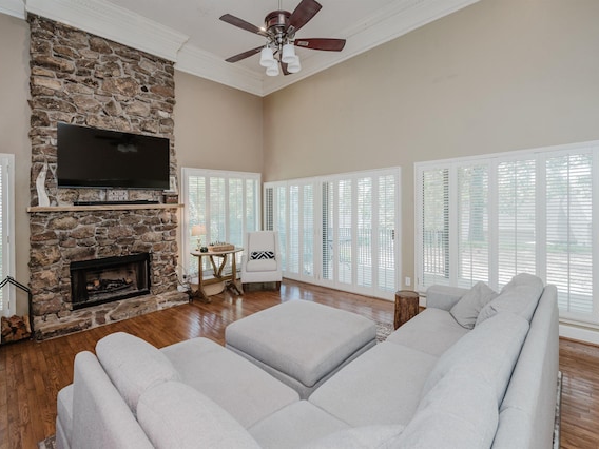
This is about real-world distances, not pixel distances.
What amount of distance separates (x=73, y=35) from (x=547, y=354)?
579 centimetres

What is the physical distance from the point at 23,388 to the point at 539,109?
18.6ft

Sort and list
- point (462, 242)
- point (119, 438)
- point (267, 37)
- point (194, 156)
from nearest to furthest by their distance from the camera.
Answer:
1. point (119, 438)
2. point (267, 37)
3. point (462, 242)
4. point (194, 156)

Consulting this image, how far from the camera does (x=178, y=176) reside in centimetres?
524

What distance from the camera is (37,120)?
3781 millimetres

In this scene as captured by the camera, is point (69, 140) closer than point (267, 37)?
No

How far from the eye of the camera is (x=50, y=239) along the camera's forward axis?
384 cm

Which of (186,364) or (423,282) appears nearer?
(186,364)

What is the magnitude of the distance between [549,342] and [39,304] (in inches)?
197

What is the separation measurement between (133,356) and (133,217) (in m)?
3.79

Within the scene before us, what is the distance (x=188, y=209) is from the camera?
17.4ft

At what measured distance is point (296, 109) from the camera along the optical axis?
5898 mm

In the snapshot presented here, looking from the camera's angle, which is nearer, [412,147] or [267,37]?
[267,37]

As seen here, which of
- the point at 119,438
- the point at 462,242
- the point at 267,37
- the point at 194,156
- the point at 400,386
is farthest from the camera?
the point at 194,156

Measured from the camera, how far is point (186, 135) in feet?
17.5

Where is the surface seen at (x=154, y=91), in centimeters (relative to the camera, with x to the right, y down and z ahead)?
(-229, -211, 480)

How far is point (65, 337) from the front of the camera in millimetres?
3637

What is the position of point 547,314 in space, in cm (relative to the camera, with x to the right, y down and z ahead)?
(142, 52, 168)

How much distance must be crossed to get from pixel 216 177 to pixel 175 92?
5.17 ft

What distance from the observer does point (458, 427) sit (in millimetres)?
766

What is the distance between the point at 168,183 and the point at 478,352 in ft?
15.9

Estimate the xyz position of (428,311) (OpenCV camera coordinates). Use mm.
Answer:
(1203, 809, 2755)

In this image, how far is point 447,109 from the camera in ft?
12.9
